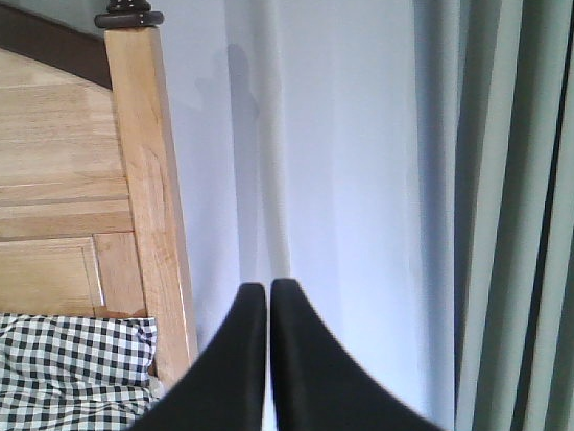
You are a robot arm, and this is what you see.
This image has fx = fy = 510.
camera depth of the point at 433,174 (cm): 96
farther from camera (the point at 560,149 vs the point at 119,168): point at 560,149
Euclidean distance the point at 445,314 to the point at 270,379 (cm): 100
the point at 222,19 observed depth (cm): 81
the point at 156,160 observed depth (cm): 74
the point at 445,314 range from camera (cm): 105
